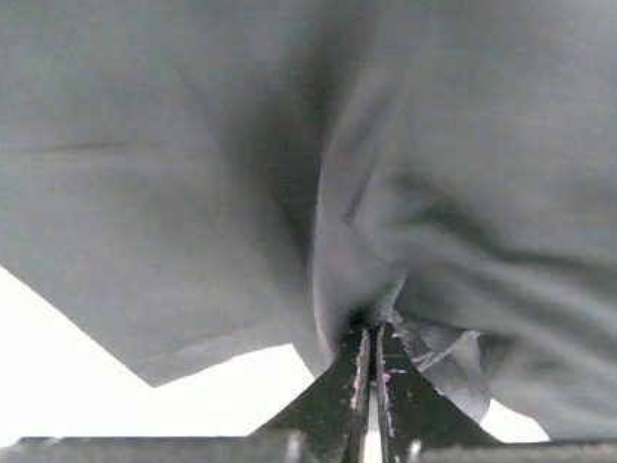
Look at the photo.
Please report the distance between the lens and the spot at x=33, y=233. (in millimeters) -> 228
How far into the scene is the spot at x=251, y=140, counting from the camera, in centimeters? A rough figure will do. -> 19
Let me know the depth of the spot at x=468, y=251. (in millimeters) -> 185
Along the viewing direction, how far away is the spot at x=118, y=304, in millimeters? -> 239
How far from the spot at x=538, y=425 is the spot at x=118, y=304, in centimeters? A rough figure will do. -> 18
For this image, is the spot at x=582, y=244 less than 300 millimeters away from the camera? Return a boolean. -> true
